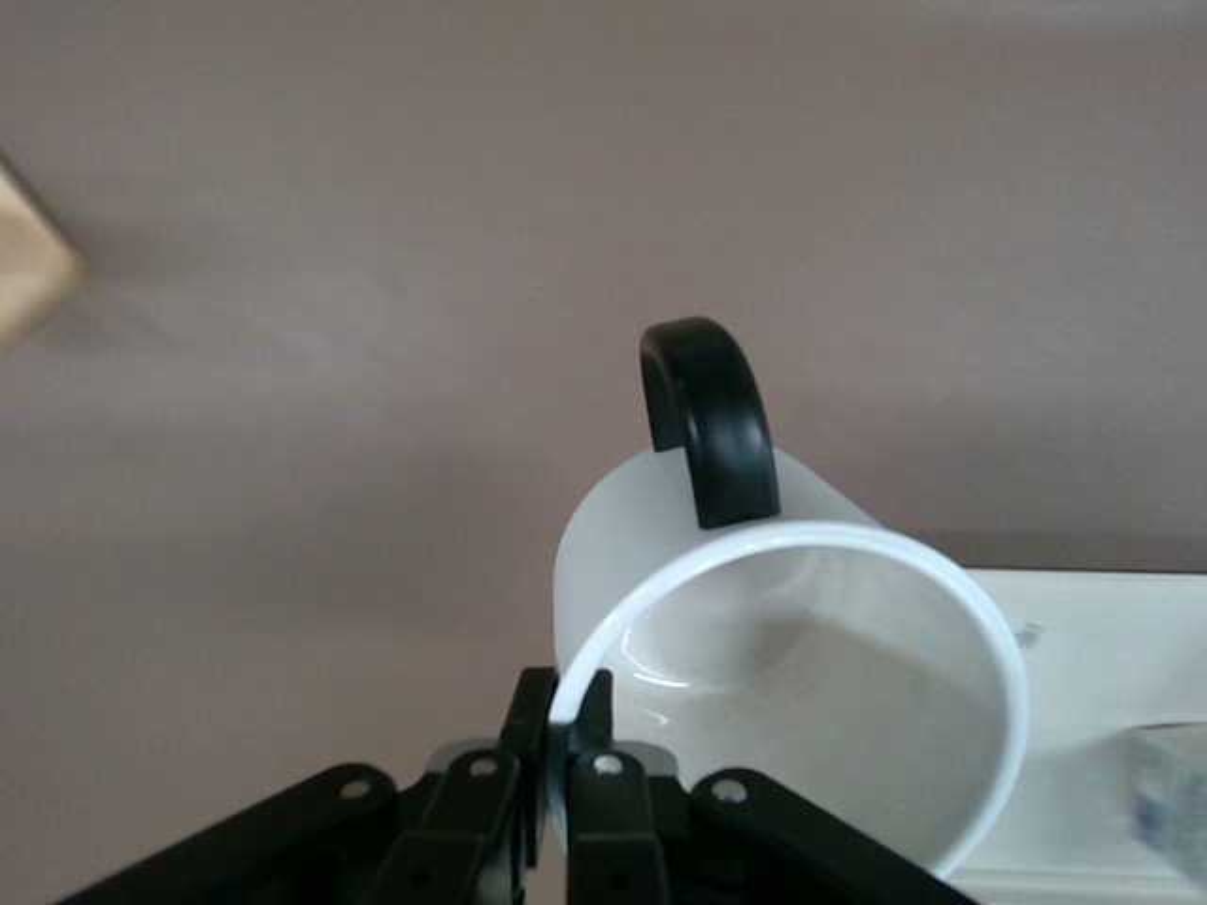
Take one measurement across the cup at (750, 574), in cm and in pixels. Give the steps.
Actual size ≈ 10.8 cm
Edges: (579, 505), (1026, 687)
Size in pixels = √((1026 - 579)² + (687 - 505)²) = 483 px
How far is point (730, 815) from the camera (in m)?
0.105
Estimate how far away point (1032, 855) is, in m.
0.466
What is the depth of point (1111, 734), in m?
0.456
